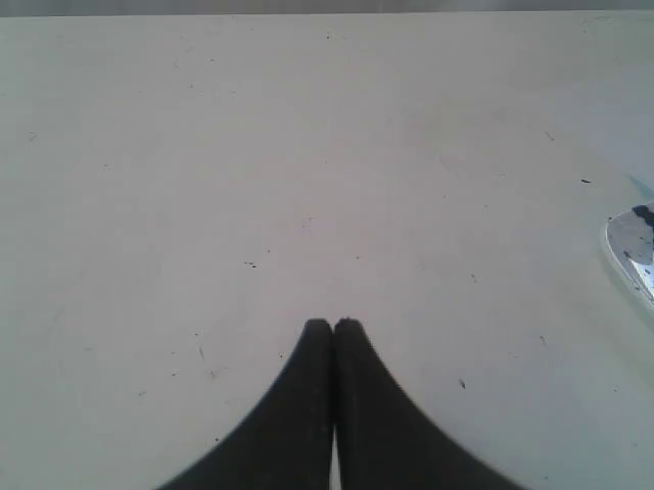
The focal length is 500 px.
### tcp to the plate at (628, 246) along the approach axis, how far
~0.196 metres.

### Operator check: the plate at (628, 246) left or right of TCP?
Right.

